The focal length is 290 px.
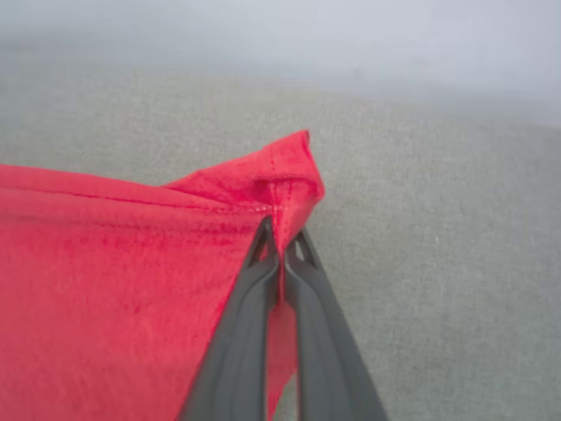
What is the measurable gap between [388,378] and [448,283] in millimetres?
79

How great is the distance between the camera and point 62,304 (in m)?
0.184

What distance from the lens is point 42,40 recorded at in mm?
495

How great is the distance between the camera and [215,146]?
0.260 m

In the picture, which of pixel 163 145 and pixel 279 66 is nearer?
pixel 163 145

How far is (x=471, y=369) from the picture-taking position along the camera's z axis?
7.23 inches

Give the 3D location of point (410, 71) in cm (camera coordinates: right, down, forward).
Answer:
(18.2, -19.5, 39.5)

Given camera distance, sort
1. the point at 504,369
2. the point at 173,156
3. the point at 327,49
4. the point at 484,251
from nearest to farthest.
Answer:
the point at 504,369 → the point at 484,251 → the point at 173,156 → the point at 327,49

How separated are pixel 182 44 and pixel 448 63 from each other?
388 mm

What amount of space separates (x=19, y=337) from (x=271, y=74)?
43.7 centimetres

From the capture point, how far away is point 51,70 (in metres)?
0.323

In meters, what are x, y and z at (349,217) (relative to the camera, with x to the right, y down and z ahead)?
(0.055, 0.006, 0.227)

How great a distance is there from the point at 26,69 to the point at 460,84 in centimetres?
56.3

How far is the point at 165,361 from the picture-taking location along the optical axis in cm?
16.9

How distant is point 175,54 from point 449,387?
0.543 metres

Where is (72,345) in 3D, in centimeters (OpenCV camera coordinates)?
(-13.2, 8.6, 17.7)

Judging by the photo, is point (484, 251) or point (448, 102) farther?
point (448, 102)

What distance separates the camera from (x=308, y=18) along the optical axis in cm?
36.3

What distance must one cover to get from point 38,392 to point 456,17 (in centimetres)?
50.9

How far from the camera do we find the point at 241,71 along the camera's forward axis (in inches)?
18.18

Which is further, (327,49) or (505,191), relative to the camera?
(327,49)

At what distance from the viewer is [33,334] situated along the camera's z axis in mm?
179

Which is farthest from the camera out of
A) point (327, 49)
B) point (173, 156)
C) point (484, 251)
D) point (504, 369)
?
point (327, 49)
